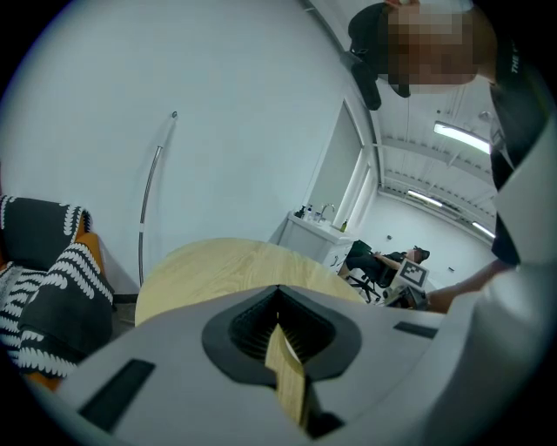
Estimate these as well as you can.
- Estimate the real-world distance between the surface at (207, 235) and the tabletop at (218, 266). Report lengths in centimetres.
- 50.4 cm
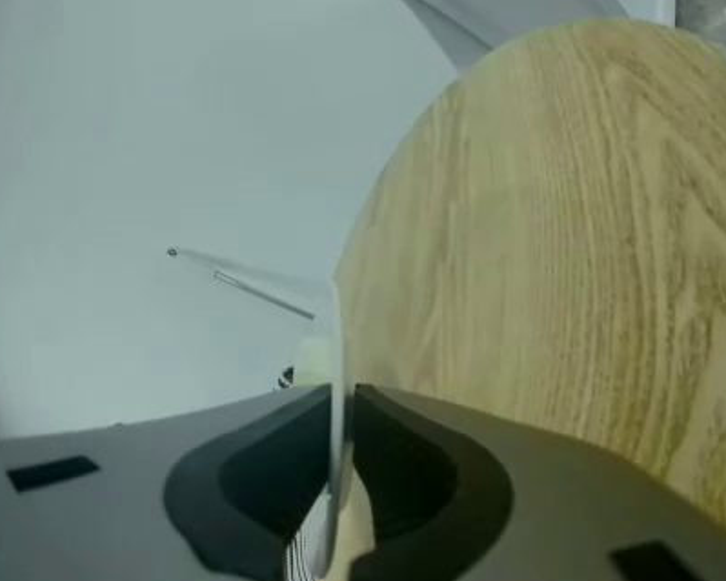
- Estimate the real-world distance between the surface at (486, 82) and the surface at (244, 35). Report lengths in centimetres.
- 72.3 cm
